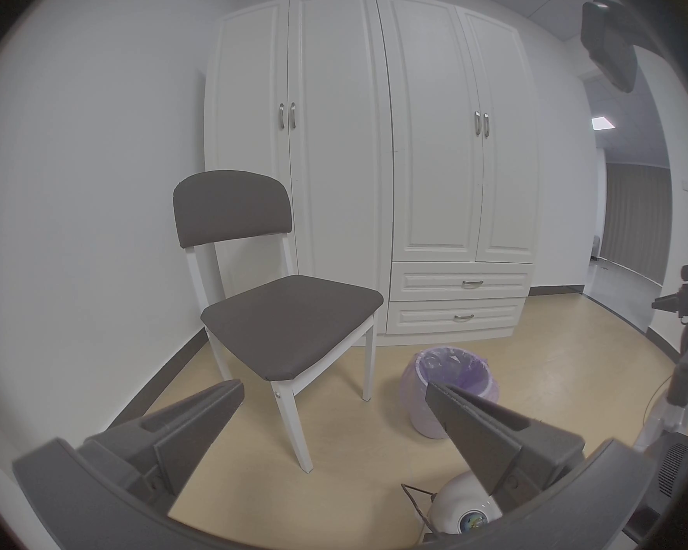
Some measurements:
Is the gap between the camera and pixel <449, 266> smaller than 1000 millimeters? Yes
Using depth, how far is pixel <337, 300> from pixel <332, 430>? ~447 millimeters
Work out how far pixel <507, 248> is from the camera's viewpoint. ~805 millimeters
How far does the camera sit from pixel <322, 129>? ~676 millimeters
From the camera's point of view, how much farther is pixel <453, 138> than pixel <337, 300>? ~159 millimeters
pixel <235, 455> further than 800 millimeters from cam No
